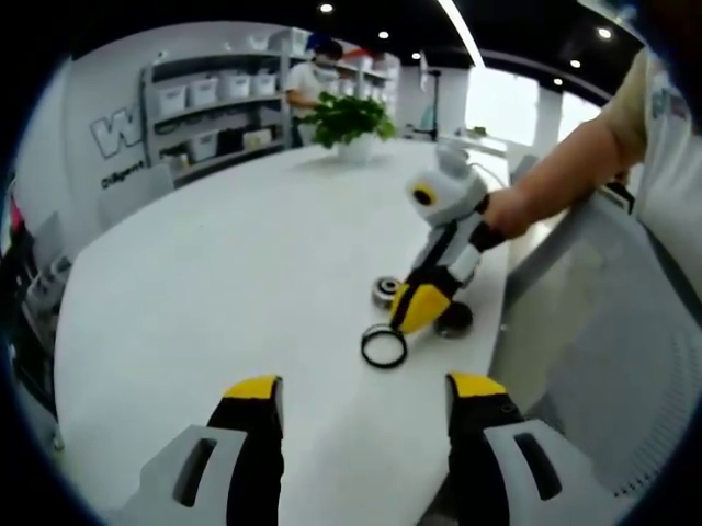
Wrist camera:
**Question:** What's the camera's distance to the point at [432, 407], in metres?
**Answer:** 0.171 m

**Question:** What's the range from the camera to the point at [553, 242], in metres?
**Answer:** 0.246 m

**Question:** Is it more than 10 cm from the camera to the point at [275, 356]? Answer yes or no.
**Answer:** yes

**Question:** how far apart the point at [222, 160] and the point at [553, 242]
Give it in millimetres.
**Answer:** 2338 mm

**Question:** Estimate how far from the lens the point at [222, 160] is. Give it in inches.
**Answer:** 67.4 in

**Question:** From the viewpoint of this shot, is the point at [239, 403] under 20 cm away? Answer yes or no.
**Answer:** yes

